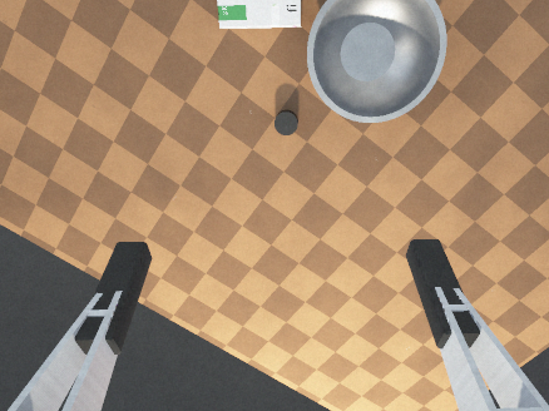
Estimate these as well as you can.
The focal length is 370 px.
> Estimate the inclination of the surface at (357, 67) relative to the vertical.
90 deg
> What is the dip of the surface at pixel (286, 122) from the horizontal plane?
0 deg
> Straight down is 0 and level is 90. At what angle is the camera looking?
24 deg
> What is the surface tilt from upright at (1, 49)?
90 deg
